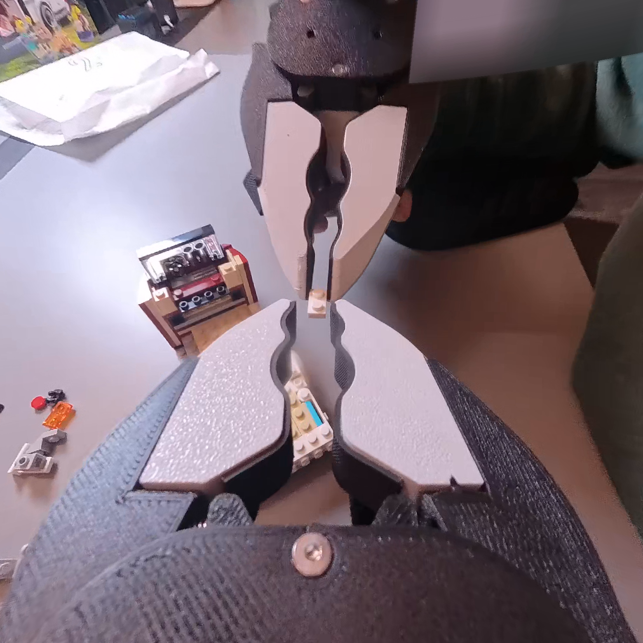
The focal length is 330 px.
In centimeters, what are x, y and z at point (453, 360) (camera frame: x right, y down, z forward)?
(8.7, 2.6, 22.3)

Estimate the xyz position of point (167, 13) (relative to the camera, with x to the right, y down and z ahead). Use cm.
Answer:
(-33.9, -67.4, 73.0)

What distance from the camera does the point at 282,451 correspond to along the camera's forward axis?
0.232 ft

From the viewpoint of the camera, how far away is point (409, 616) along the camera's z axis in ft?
0.143

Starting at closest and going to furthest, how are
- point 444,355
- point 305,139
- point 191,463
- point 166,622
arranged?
point 166,622 < point 191,463 < point 305,139 < point 444,355

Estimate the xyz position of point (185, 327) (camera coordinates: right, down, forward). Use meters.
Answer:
(-0.088, 0.004, 0.213)

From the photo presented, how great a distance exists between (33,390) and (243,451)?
0.228 m

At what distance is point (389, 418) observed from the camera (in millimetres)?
77

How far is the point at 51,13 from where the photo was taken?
0.455m

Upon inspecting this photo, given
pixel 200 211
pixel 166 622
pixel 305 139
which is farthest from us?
pixel 200 211

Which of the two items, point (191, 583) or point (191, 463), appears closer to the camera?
point (191, 583)

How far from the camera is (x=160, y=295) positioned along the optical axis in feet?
0.611

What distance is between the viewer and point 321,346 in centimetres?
23.1

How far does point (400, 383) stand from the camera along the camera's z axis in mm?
87

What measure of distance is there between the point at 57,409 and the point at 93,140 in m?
0.351

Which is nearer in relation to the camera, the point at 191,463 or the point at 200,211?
the point at 191,463

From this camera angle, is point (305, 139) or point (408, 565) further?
point (305, 139)

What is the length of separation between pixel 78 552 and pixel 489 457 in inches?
2.99

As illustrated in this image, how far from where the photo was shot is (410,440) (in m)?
0.072

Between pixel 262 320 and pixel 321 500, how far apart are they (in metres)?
0.118

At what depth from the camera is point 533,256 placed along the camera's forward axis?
27.5 cm

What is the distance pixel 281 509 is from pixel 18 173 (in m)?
0.449

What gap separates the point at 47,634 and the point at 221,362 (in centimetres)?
5.9
